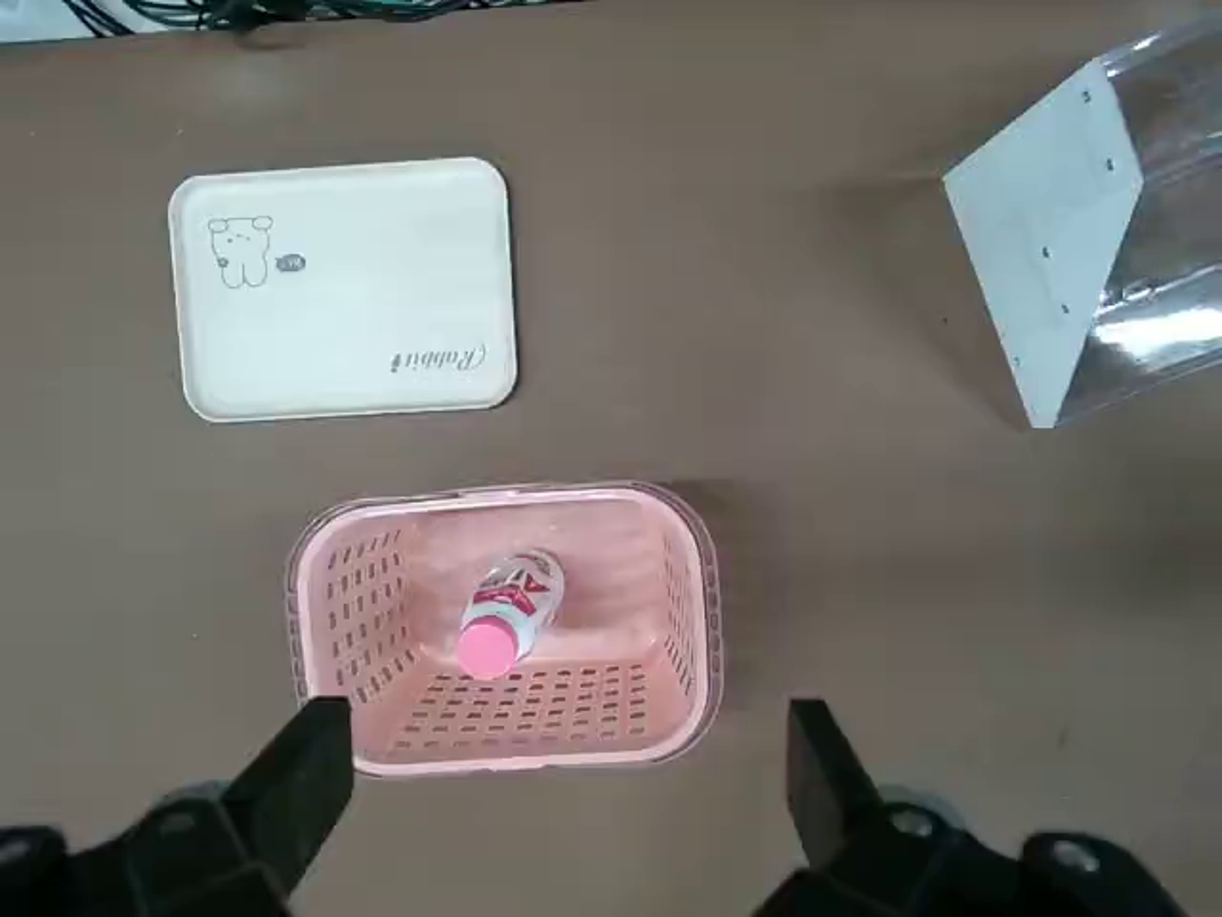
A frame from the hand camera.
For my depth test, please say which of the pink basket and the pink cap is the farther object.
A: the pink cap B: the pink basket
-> B: the pink basket
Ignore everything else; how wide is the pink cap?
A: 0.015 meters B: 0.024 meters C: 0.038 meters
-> C: 0.038 meters
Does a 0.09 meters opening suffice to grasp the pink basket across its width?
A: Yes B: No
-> B: No
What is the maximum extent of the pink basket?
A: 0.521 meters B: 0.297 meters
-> B: 0.297 meters
